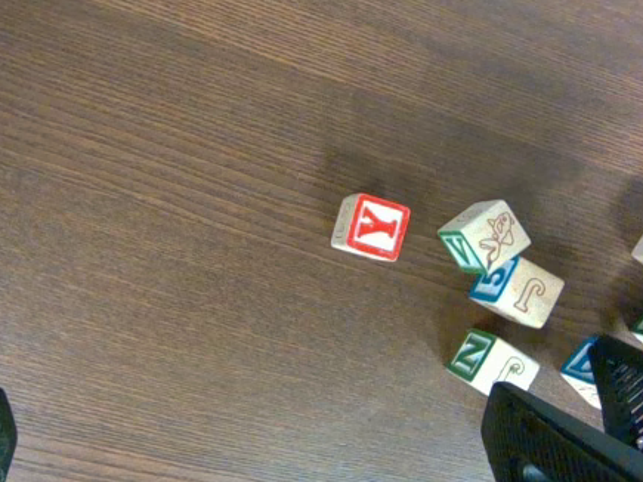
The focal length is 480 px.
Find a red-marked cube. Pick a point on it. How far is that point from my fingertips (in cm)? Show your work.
Where the fingertips would meet: at (248, 413), depth ≈ 9.5 cm
Red-marked cube: at (371, 226), depth ≈ 25.5 cm
Forward = object depth − fingertip depth = 25.5 − 9.5 = 16.0 cm
Right of the fingertips ≈ 6.4 cm
Down from the fingertips ≈ -4.3 cm
Distance = √(forward² + right² + down²) = √(16.0² + 6.4² + (-4.3)²) = 17.8 cm
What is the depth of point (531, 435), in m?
0.08
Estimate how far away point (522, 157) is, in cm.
29.6
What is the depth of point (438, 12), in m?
0.29
